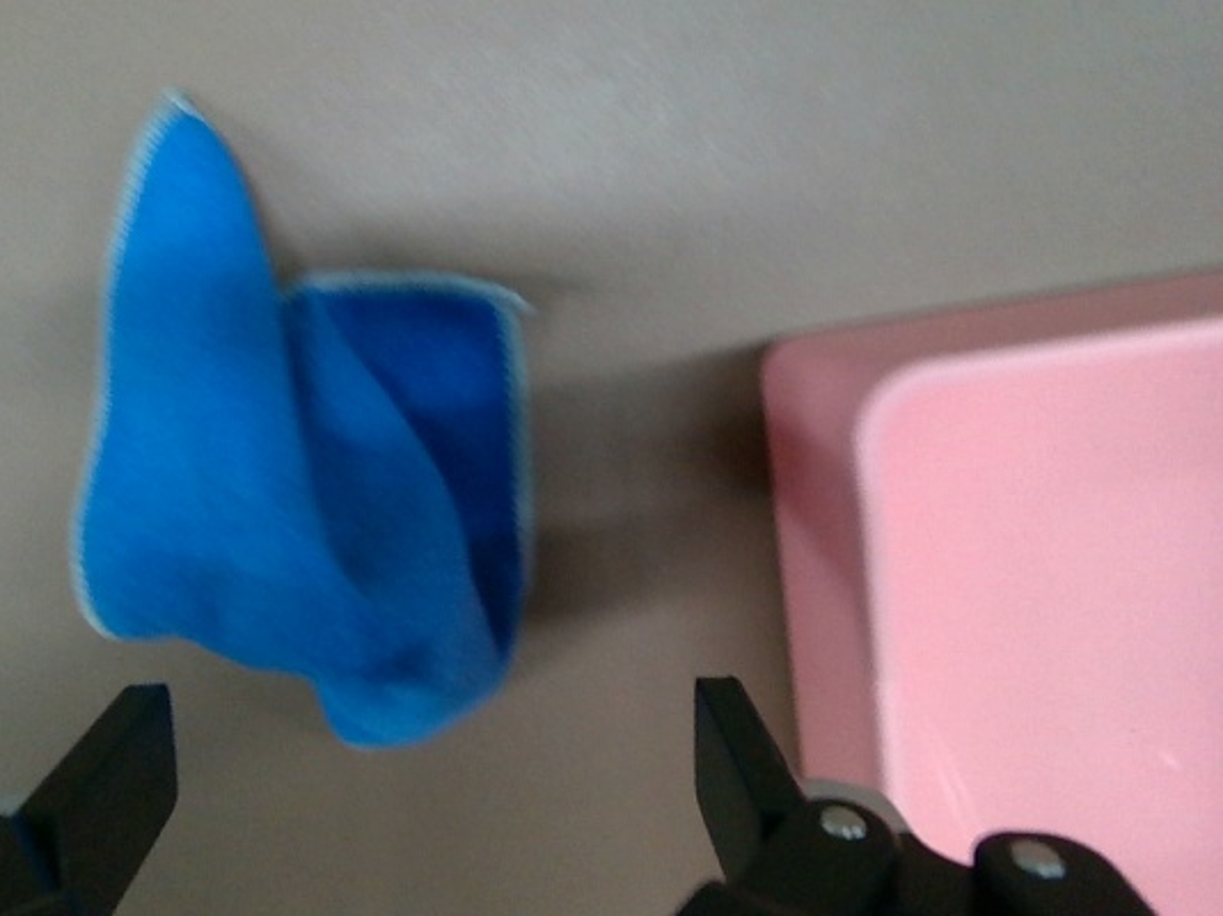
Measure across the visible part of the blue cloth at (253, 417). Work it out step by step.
Actual size ≈ 12.8 cm
Edge pixels: (99, 397), (526, 455)
Size in pixels = sqrt((526 - 99)^2 + (455 - 397)^2) = 431 px
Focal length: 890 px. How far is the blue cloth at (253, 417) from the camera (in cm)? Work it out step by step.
Distance = focal length * actual size / size in pixels = 890 * 12.8 / 431 = 26.4 cm
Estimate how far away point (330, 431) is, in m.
0.26
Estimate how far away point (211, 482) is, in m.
0.25
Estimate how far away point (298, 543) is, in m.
0.25
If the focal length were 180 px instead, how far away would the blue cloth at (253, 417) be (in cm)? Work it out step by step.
Distance = focal length * actual size / size in pixels = 180 * 12.8 / 431 = 5.3 cm
